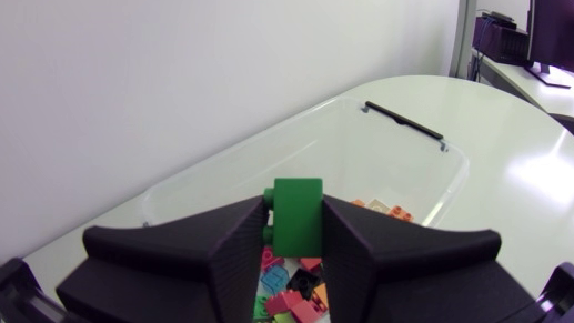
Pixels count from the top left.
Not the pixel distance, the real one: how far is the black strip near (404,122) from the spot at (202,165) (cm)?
About 21.7 centimeters apart.

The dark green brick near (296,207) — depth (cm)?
The camera is 9.6 centimeters from the dark green brick near (296,207).

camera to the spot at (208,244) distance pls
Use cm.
Its depth is about 4.8 centimeters.

